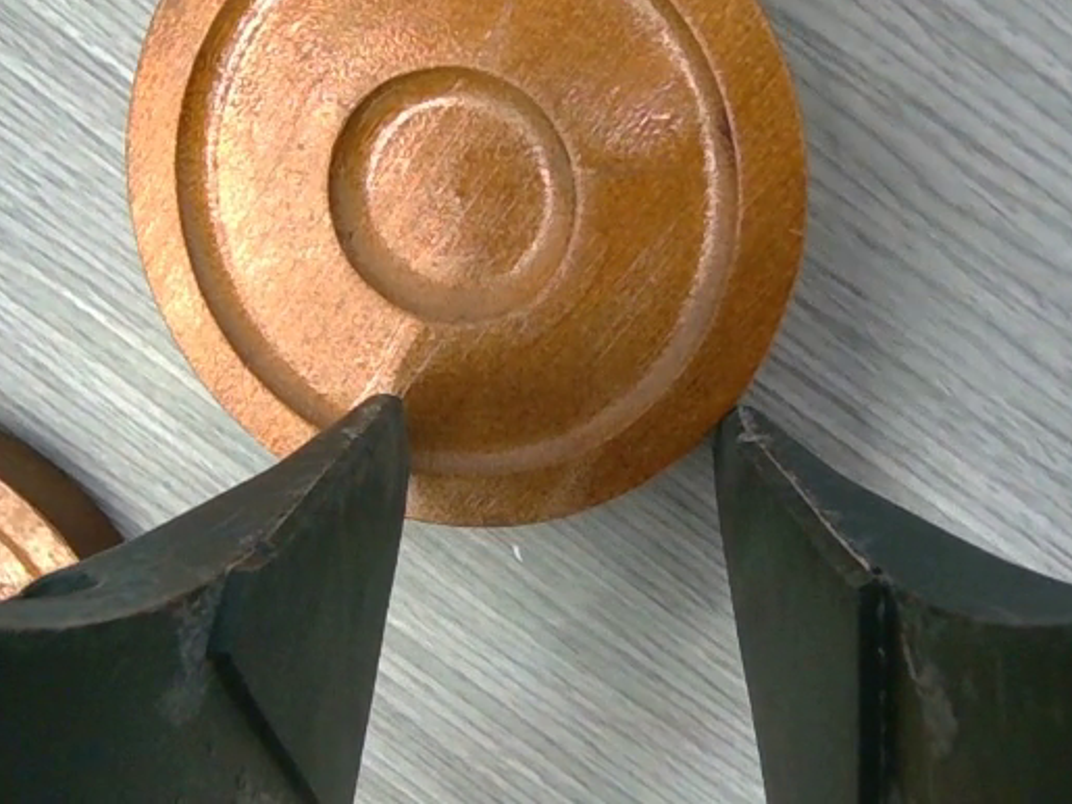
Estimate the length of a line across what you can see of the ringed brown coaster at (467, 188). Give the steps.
Actual size ≈ 10.5 cm
Edge pixels: (155, 20), (782, 311)
Size in the image = √((782 - 155)² + (311 - 20)²) = 691 px
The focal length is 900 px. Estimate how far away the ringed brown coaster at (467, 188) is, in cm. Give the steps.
Distance from the camera = focal length · actual size / size in the image = 900 · 10.5 / 691 = 13.7 cm
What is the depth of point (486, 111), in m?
0.135
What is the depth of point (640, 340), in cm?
13.9
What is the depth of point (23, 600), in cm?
7.1
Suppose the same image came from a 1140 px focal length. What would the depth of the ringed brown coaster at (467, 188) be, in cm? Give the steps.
Distance from the camera = focal length · actual size / size in the image = 1140 · 10.5 / 691 = 17.3 cm
